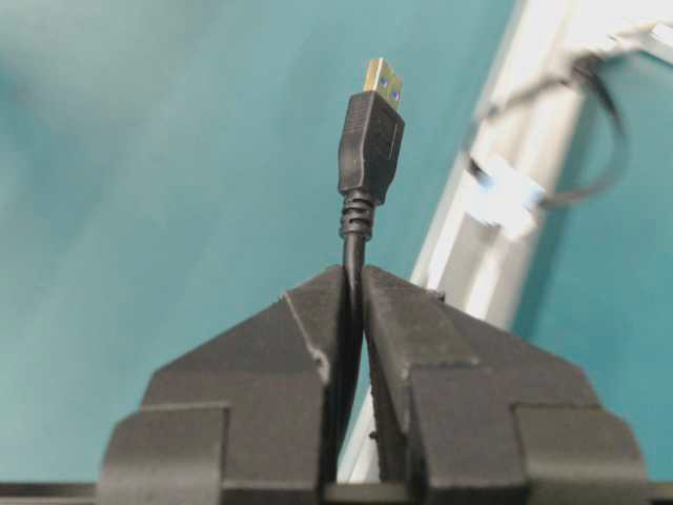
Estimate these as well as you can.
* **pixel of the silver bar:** x=495, y=247
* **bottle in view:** No.
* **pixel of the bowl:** No bowl in this image.
